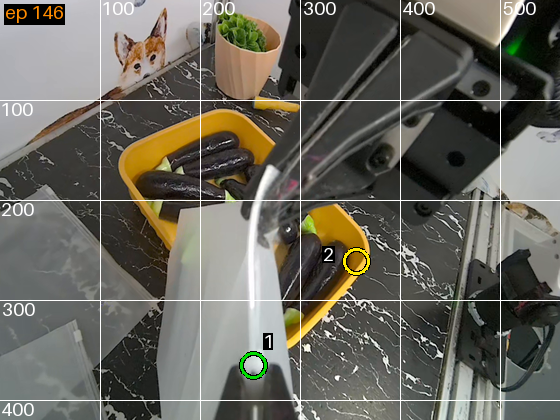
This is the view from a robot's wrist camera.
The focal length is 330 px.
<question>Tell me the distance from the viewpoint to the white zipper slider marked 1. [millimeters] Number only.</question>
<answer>82</answer>
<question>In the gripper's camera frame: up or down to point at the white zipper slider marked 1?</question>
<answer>up</answer>
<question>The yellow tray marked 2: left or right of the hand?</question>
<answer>right</answer>
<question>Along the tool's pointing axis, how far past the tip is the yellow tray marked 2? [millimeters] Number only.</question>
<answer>336</answer>
